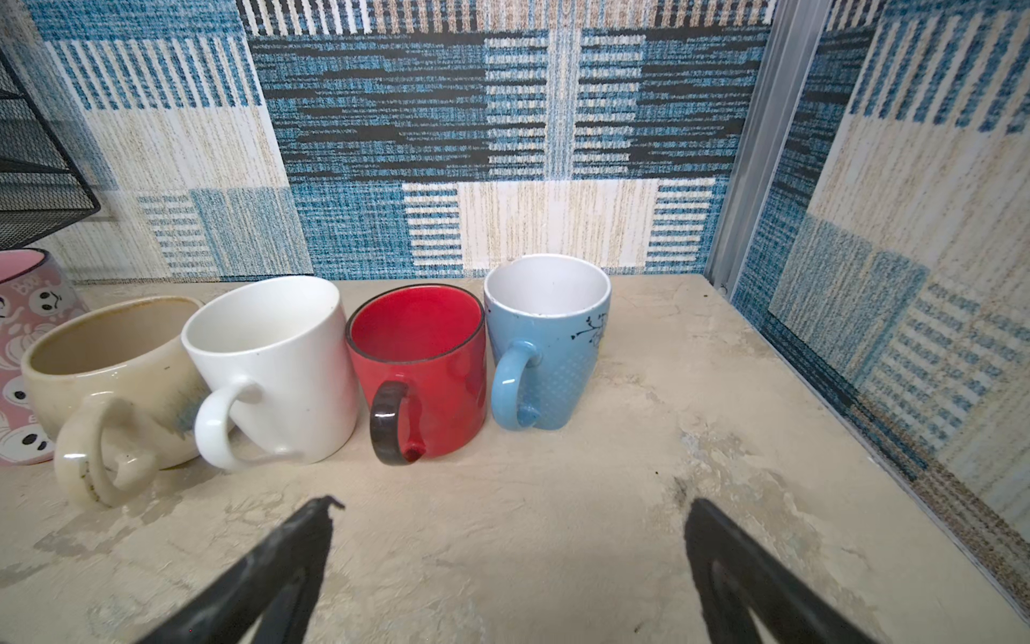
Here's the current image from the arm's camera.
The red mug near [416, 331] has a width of 7.4 centimetres.
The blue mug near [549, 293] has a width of 6.7 centimetres.
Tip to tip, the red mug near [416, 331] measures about 11.5 centimetres.
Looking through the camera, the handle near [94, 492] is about 17.6 centimetres away.
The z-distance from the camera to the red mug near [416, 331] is 28.2 centimetres.
